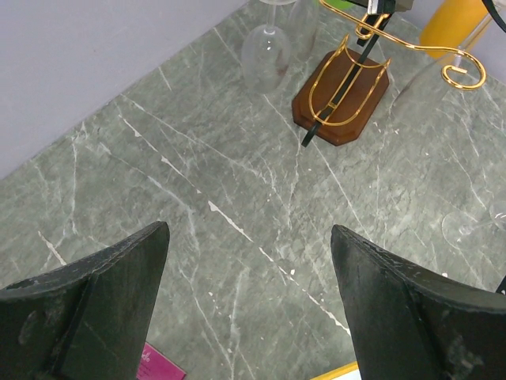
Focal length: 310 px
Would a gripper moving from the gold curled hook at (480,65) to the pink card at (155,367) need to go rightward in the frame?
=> No
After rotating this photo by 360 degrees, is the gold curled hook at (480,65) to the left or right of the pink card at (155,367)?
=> Right
